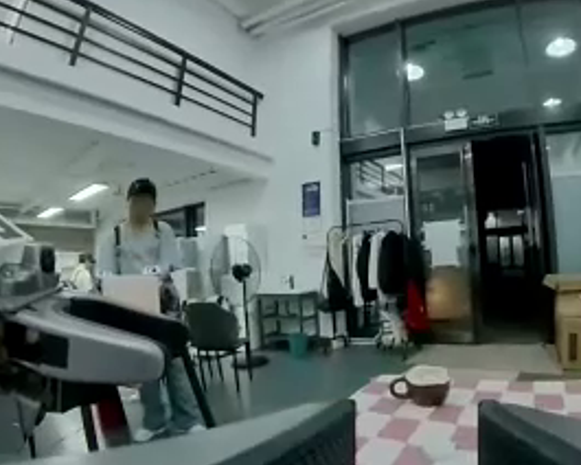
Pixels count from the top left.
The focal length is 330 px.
Distance, the brown cup at (417, 389) to pixel (358, 439), in m?
around 0.17 metres
Let me know the depth of the brown cup at (417, 389). In m, please.
around 0.62 metres
Depth estimate for pixel (474, 104), please. In m, please.
around 3.44 metres
Compute the depth of pixel (358, 439) in camera coordinates. In m, please.
around 0.54 metres
